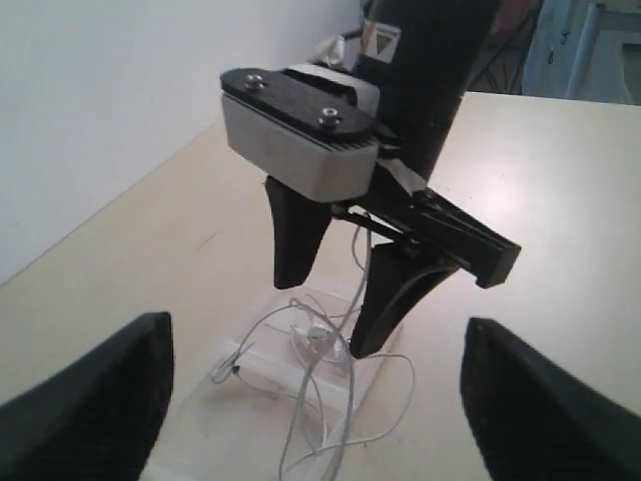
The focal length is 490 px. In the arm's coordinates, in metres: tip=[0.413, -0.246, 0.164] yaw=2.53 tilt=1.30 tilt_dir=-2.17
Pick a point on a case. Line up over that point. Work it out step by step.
Case: at (230, 422)
Going straight down, the gripper lands: below the picture
Error right in the picture: about -0.067 m
Error up in the picture: about 0.106 m
Picture right, in the arm's axes = (cos(yaw), sin(yaw)) = (cos(2.53), sin(2.53)) = (-0.819, 0.574)
Picture up, in the arm's axes = (-sin(yaw), cos(yaw)) = (-0.574, -0.819)
Move = error right * picture right + error up * picture up = -0.067 * (-0.819, 0.574) + 0.106 * (-0.574, -0.819) = (-0.006, -0.125) m
Target = tip + move = (0.413, -0.246) + (-0.006, -0.125) = (0.407, -0.371) m
Distance to move = sqrt((-0.006)^2 + (-0.125)^2) = 0.125 m
Lined up already (within 0.02 m)? 0.125 >= 0.02, so no
